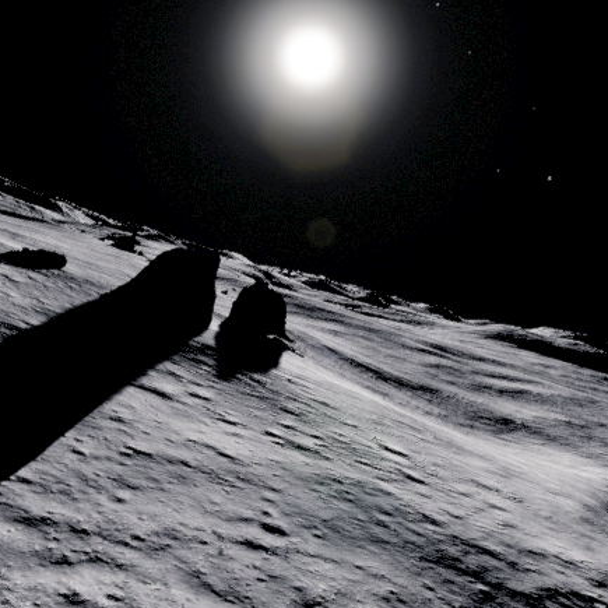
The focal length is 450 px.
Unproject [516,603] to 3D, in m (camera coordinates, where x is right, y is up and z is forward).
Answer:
(5.95, -8.34, 12.63)

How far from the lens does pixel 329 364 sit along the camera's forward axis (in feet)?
206

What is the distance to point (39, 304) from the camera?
26.2m

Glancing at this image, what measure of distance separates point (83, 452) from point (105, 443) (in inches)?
34.3

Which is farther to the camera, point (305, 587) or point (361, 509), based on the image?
point (361, 509)

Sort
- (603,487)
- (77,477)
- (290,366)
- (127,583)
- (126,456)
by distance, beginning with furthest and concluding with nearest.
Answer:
(603,487) → (290,366) → (126,456) → (77,477) → (127,583)

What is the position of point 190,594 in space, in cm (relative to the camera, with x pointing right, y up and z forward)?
(-226, -590, 952)

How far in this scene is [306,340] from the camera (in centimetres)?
7361

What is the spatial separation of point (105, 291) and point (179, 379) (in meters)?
17.0

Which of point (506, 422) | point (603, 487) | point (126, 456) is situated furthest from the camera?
point (506, 422)

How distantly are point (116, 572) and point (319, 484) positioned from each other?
25.3ft

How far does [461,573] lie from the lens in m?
13.2

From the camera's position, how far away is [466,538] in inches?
605

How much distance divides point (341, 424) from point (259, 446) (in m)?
7.38

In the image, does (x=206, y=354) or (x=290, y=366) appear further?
(x=290, y=366)

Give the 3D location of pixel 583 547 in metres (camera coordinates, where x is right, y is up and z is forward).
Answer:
(11.33, -9.84, 18.04)

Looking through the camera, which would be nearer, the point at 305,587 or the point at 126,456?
the point at 305,587

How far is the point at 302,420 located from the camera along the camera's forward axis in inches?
879

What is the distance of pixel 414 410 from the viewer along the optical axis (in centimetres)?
6154

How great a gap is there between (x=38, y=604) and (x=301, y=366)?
3227 cm

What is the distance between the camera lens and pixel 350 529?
13.7m

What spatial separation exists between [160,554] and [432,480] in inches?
519

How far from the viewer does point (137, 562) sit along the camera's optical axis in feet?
32.7
